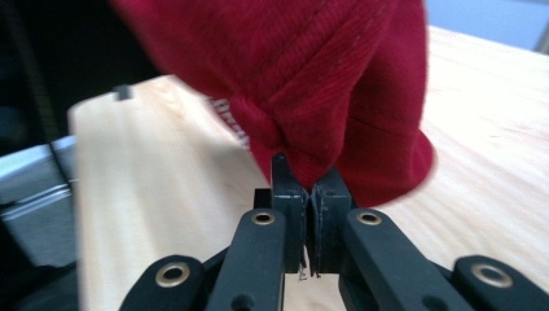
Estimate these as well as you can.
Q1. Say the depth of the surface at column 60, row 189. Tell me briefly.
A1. Along the camera's viewing axis, the surface at column 60, row 189 is 144.3 centimeters out.

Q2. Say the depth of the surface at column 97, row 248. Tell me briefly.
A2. Along the camera's viewing axis, the surface at column 97, row 248 is 22.5 centimeters out.

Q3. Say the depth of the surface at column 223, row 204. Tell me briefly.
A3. Along the camera's viewing axis, the surface at column 223, row 204 is 24.7 centimeters out.

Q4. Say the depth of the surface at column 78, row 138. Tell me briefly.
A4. Along the camera's viewing axis, the surface at column 78, row 138 is 35.0 centimeters out.

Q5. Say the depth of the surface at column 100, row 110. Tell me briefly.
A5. Along the camera's viewing axis, the surface at column 100, row 110 is 39.7 centimeters out.

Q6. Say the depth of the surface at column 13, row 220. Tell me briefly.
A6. Along the camera's viewing axis, the surface at column 13, row 220 is 130.8 centimeters out.

